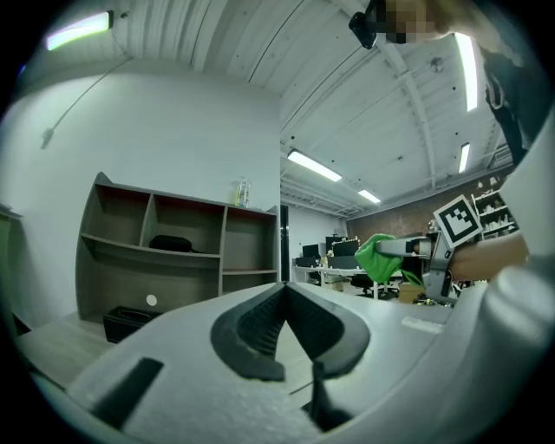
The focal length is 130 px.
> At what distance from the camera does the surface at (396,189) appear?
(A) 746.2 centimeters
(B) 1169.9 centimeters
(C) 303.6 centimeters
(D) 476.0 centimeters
(C)
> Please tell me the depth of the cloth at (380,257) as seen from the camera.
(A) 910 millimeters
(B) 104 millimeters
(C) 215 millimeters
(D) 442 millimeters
(C)
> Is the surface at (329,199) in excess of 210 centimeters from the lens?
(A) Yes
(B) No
(A)
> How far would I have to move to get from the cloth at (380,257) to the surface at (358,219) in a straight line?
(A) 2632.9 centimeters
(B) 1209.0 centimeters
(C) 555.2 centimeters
(C)
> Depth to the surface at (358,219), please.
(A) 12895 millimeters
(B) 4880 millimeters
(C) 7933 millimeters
(B)
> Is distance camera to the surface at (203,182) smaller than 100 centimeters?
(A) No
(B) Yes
(B)
